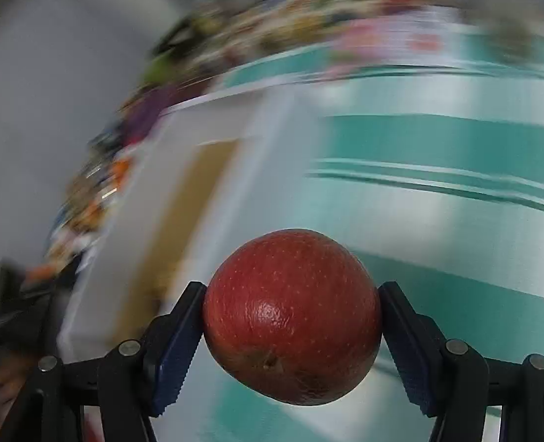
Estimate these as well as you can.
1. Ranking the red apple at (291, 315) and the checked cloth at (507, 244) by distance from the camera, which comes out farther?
the checked cloth
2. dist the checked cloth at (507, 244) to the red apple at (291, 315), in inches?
8.9 inches
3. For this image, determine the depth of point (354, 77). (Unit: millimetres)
411 millimetres
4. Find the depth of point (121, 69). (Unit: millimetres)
2531 millimetres
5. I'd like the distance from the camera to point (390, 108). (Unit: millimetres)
343 millimetres
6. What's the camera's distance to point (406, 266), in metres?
0.254 metres
